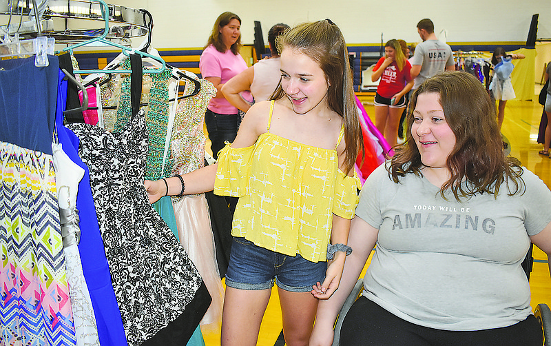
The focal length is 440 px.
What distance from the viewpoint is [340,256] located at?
1563 mm

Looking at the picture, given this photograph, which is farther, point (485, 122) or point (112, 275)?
point (485, 122)

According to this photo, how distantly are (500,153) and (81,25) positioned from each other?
41.7 feet

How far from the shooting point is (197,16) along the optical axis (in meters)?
12.9

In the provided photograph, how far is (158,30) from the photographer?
13164mm

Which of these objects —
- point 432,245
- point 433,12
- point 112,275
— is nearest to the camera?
point 112,275

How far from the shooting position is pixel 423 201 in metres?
1.57

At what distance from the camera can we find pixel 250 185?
160cm

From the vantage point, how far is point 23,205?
4.12 ft

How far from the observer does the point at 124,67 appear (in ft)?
5.32

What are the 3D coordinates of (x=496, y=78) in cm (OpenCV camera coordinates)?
(438, -188, 870)

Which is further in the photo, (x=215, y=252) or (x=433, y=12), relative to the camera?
(x=433, y=12)

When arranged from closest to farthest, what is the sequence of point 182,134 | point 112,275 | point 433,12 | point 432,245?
point 112,275 < point 432,245 < point 182,134 < point 433,12

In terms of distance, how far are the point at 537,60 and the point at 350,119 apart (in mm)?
14764

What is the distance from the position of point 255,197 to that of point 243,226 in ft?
0.39

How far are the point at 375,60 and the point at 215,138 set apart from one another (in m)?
10.3

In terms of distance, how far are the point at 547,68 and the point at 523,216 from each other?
20.6ft

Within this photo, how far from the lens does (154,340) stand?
1345mm

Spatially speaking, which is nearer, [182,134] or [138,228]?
[138,228]

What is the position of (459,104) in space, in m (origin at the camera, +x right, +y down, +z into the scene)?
(0.64, -0.24, 1.52)

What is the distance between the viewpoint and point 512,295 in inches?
58.7

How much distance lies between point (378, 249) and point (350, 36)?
40.3 ft

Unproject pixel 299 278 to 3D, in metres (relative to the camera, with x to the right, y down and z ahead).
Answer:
(0.09, 0.38, 1.61)
